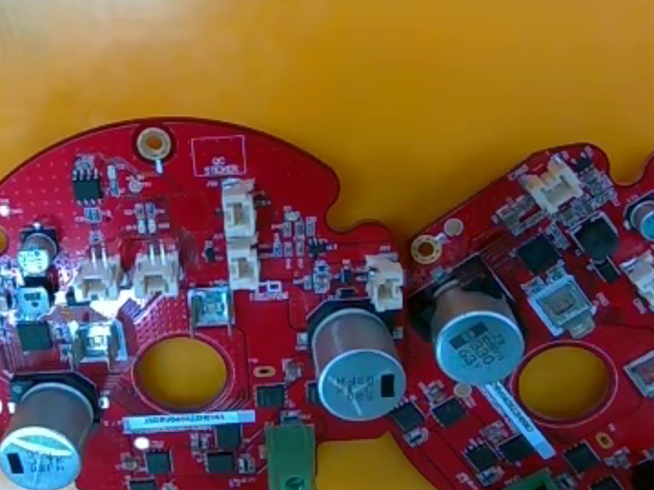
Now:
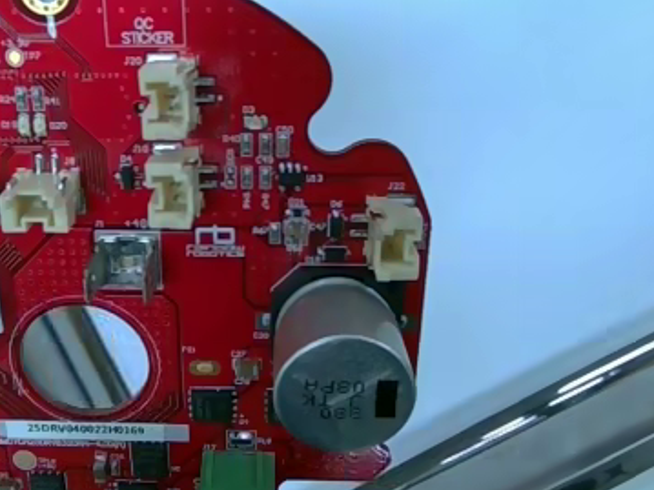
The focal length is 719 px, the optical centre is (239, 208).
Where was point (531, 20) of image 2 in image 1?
out of view
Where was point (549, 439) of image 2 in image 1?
out of view
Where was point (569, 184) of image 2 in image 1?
out of view
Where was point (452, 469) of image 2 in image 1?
out of view
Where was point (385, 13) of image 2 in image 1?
out of view
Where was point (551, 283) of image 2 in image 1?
out of view
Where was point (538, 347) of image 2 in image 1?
out of view
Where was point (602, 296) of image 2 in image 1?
out of view
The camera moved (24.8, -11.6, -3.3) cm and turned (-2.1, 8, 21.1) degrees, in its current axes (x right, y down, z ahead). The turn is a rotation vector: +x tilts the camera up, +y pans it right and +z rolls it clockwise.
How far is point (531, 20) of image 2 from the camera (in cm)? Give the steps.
Same point in image 1: out of view, so can't triangulate
Depth by eye ≈ 21.5 cm
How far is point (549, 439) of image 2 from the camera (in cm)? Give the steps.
Same point in image 1: out of view, so can't triangulate
Depth by eye ≈ 23.9 cm
